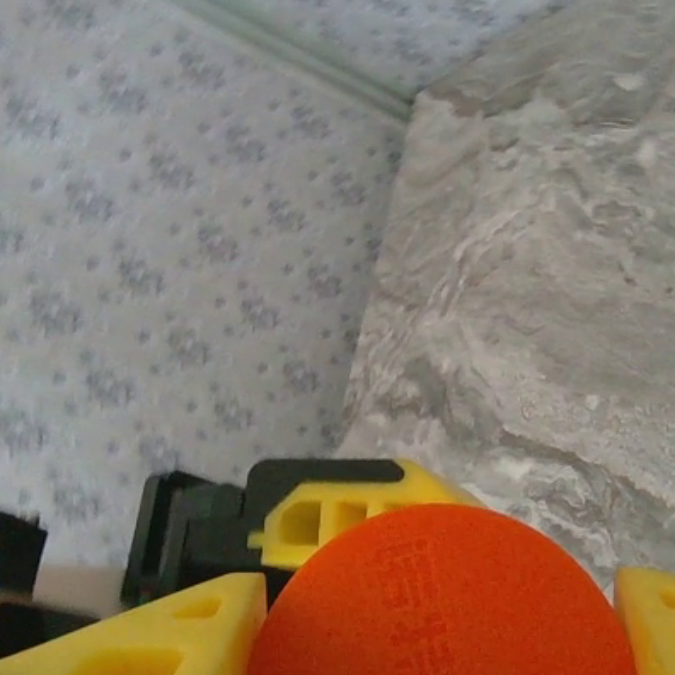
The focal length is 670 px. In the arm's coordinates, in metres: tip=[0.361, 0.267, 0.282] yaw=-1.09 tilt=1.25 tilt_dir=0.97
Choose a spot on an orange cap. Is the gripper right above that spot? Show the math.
Orange cap: at (440, 634)
Going straight down, the gripper lands at: (437, 605)
Gap right in the picture ≈ 0.011 m
Gap up in the picture ≈ -0.007 m
Picture right, in the arm's axes = (cos(yaw), sin(yaw)) = (cos(-1.09), sin(-1.09)) = (0.462, -0.887)
Picture up, in the arm's axes = (-sin(yaw), cos(yaw)) = (0.887, 0.462)
Move = gap right × picture right + gap up × picture up = 0.011 × (0.462, -0.887) + (-0.007) × (0.887, 0.462) = (-0.001, -0.013) m
Target = tip + move = (0.361, 0.267) + (-0.001, -0.013) = (0.360, 0.254) m
Length of the move = √((-0.001)² + (-0.013)²) = 0.013 m
Lined up (within 0.02 m)? 0.013 < 0.02, so yes
